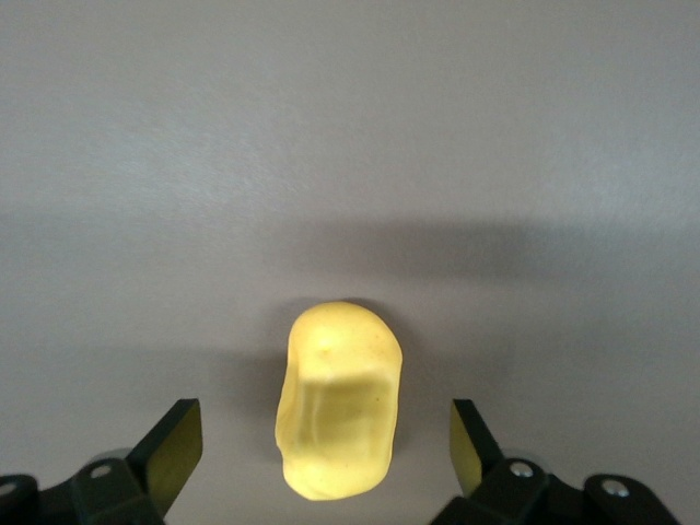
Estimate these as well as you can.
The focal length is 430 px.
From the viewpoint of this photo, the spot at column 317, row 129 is 206 millimetres away.
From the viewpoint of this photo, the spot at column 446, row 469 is 225 millimetres away.
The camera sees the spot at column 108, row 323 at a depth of 217 millimetres.
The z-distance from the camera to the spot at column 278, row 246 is 213 millimetres.
